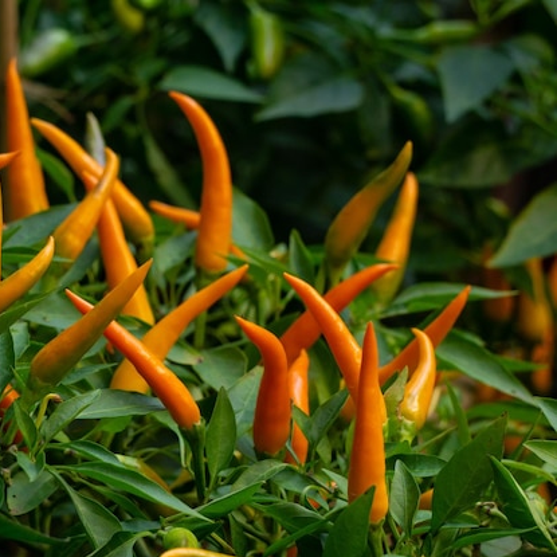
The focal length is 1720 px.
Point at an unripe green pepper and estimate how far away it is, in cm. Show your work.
Position in the image: (46, 51)
Endpoints: (19, 69), (71, 35)
Size in the image = √((71 − 19)² + (69 − 35)²) = 62 px
Physical size ≈ 3.6 cm
Depth = focal length × physical size / size in the image = 1720 × 3.6 / 62 = 99.9 cm
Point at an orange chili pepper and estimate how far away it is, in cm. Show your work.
Position in the image: (369, 432)
Endpoints: (369, 322), (375, 524)
Size in the image = √((375 − 369)² + (524 − 322)²) = 202 px
Physical size ≈ 6.1 cm
Depth = focal length × physical size / size in the image = 1720 × 6.1 / 202 = 51.9 cm
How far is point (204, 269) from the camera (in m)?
0.665
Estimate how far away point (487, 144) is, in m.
0.999
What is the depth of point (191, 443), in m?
0.555
